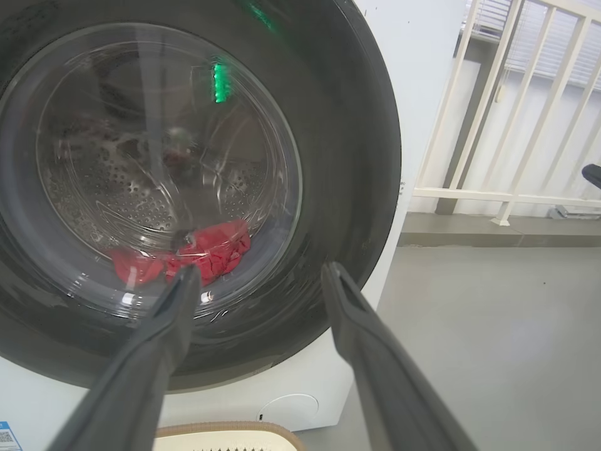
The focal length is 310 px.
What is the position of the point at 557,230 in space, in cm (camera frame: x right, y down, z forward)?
(129.5, 2.9, 161.2)

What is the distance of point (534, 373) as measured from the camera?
31.30 inches

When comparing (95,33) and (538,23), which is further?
(538,23)

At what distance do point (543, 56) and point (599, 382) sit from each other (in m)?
1.291

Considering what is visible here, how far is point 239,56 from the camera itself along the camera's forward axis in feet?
0.830

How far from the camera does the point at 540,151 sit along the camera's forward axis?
62.34 inches

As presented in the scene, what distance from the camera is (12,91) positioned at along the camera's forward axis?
0.231 m

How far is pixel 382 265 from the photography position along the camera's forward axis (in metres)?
0.416

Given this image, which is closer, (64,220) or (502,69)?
(64,220)

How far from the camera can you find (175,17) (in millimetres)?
229

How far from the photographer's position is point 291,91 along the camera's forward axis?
27.0 cm

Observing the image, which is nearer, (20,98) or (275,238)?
(20,98)

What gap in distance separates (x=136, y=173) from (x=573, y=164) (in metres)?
2.097

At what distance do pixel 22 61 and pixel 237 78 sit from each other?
0.172 metres

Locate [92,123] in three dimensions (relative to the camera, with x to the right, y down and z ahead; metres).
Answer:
(-0.216, -0.107, 0.301)

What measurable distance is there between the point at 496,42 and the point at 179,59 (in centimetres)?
153.0

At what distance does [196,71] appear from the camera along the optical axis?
0.275 meters

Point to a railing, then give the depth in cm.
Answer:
(497,126), 151.3 cm
